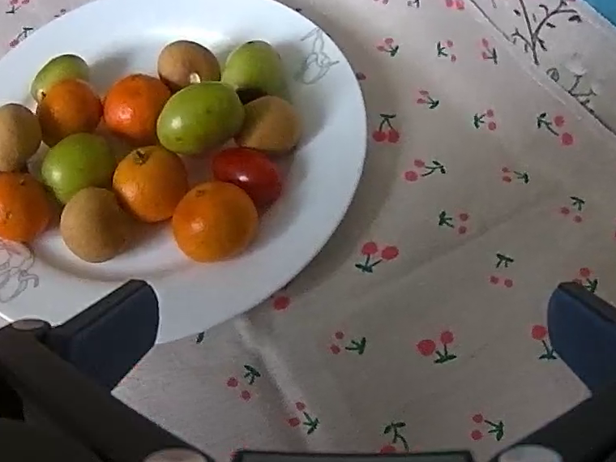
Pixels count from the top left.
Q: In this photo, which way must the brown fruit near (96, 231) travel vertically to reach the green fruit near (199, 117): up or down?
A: Up.
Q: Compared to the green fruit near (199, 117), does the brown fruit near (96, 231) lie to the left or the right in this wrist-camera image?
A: Left.
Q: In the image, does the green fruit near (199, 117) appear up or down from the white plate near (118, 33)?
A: Down.
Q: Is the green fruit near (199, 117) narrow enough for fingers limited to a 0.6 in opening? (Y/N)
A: N.
